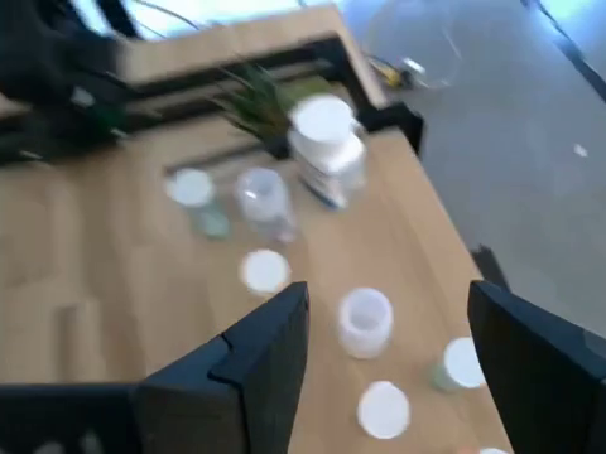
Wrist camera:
Given the white bottle located at 327,145 and the white cap located at 383,410, return the one closer to the camera.
=> Looks like the white cap.
I need the width of the white bottle located at 327,145.
=> Approximately 4.7 cm.
